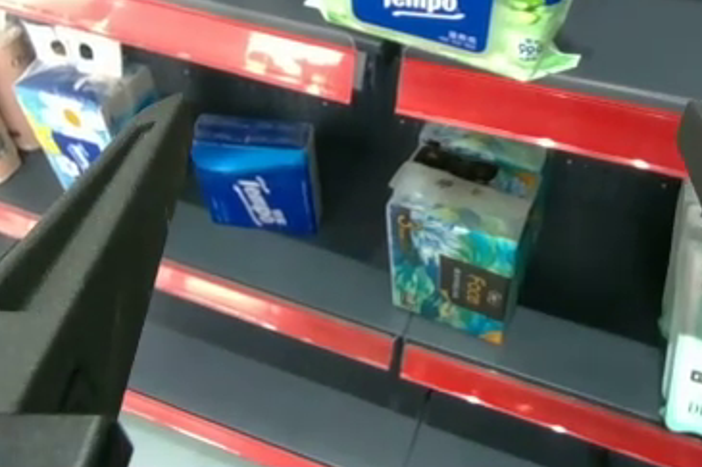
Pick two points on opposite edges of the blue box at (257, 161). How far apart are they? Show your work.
Real size: about 12.5 cm
Edges: (252, 228), (261, 121)
Size in the image = sqrt((261 - 252)^2 + (228 - 121)^2) = 107 px
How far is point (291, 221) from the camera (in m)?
0.721
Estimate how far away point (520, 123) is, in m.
0.400
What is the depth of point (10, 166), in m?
0.781
